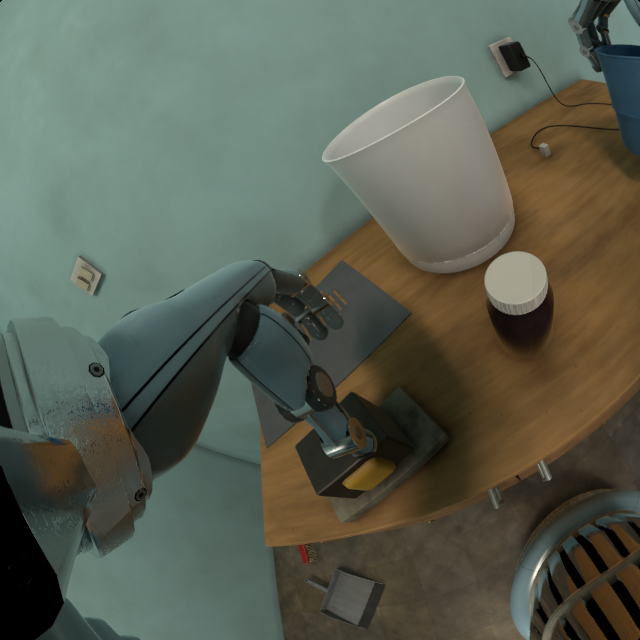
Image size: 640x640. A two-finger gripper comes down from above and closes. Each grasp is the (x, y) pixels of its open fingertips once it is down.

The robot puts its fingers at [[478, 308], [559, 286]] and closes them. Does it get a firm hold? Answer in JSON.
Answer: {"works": true}

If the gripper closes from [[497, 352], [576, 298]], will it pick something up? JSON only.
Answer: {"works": false, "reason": "slips"}

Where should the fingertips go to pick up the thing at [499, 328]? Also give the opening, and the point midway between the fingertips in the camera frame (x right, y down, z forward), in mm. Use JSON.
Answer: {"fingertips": [[475, 310], [564, 293]], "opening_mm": 85, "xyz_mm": [169, -15, 186]}

